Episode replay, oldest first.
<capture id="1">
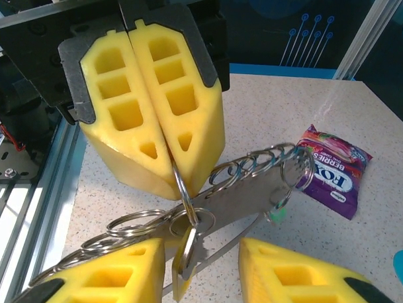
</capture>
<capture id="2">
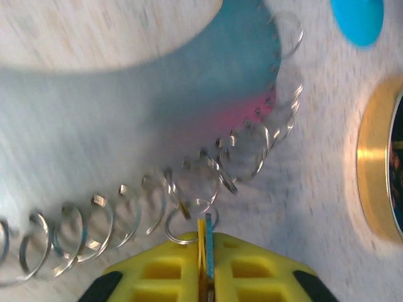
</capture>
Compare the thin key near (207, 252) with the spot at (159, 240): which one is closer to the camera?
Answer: The thin key near (207, 252).
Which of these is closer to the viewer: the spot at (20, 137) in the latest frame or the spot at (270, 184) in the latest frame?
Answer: The spot at (20, 137) in the latest frame.
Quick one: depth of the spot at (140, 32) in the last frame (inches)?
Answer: Around 4.0 inches.
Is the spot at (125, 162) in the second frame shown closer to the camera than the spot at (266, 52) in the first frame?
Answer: Yes.
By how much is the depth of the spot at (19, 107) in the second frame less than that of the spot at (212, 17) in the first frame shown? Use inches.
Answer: 2.1 inches.
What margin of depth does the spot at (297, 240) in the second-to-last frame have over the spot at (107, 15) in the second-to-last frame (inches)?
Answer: Around 10.0 inches.
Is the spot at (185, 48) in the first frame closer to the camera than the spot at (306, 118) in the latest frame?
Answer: Yes.
